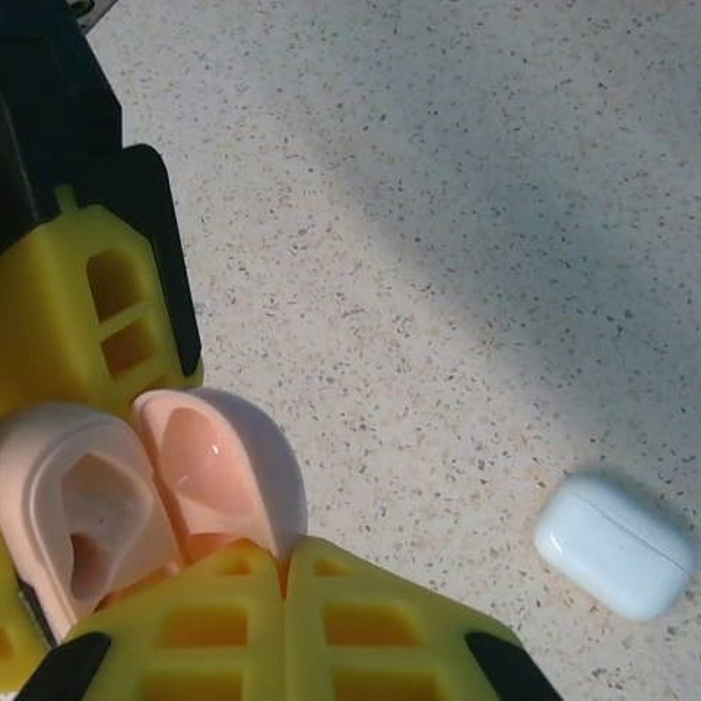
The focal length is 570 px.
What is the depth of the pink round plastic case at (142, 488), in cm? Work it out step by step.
Physical size: about 3.9 cm
Endpoints: (5, 538), (284, 437)
Apparent size = sqrt((284 - 5)^2 + (538 - 437)^2) = 297 px
Distance = focal length * physical size / apparent size = 570 * 3.9 / 297 = 7.5 cm
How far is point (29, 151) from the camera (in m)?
0.071
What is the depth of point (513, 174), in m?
0.309
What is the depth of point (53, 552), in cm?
7.2
